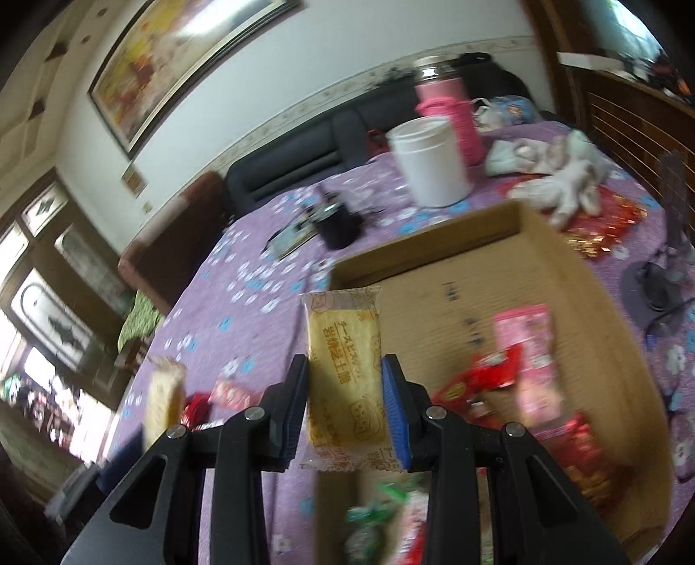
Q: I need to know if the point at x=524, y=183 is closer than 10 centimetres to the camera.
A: No.
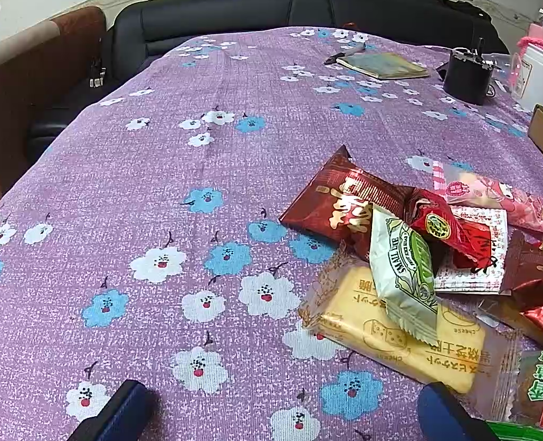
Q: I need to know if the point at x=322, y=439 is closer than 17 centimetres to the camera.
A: Yes.
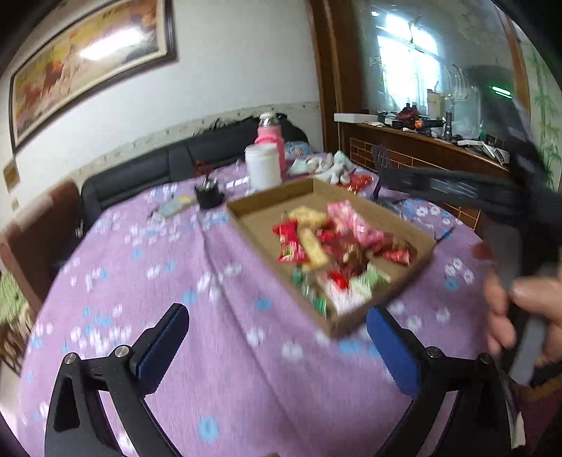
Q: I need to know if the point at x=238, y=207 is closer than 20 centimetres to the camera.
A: No.
